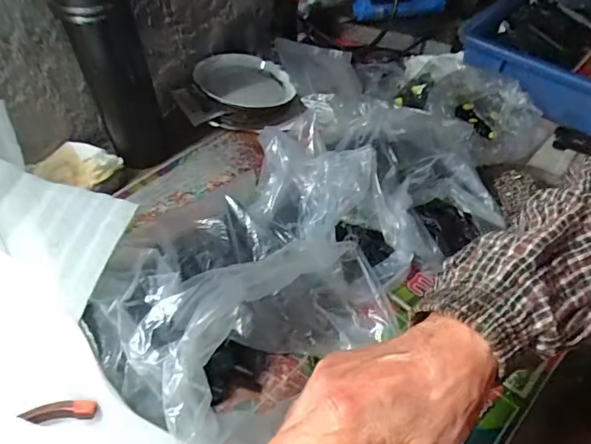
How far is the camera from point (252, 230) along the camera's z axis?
0.429 m

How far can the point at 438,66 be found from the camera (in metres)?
0.660

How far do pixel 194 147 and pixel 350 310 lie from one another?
31.7 centimetres

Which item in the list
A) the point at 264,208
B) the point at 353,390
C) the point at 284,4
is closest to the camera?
the point at 353,390

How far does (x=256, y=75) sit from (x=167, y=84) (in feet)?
0.426

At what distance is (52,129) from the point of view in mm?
534

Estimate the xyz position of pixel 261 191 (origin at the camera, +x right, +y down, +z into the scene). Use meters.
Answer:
(-0.037, -0.032, 0.474)

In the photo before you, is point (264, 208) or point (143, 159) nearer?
point (264, 208)

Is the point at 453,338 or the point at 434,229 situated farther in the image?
the point at 434,229

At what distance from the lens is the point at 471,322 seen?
0.712 feet

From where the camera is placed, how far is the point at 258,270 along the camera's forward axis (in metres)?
0.360

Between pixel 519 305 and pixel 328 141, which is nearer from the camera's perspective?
pixel 519 305

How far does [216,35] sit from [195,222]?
36.5 centimetres

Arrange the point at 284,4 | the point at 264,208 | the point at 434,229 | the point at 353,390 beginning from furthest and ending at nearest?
the point at 284,4 → the point at 434,229 → the point at 264,208 → the point at 353,390

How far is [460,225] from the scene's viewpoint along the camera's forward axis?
48.7cm

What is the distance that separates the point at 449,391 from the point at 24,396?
323 mm

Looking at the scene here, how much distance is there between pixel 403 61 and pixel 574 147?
0.894 ft

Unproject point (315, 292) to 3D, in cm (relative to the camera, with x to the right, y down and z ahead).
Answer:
(1.8, 6.4, 40.1)

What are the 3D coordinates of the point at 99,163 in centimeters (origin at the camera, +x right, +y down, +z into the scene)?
(-22.8, -6.8, 51.7)

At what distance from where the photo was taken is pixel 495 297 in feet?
0.742

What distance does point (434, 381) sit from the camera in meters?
0.205

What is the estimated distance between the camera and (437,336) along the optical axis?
221 millimetres

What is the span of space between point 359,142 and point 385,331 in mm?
208
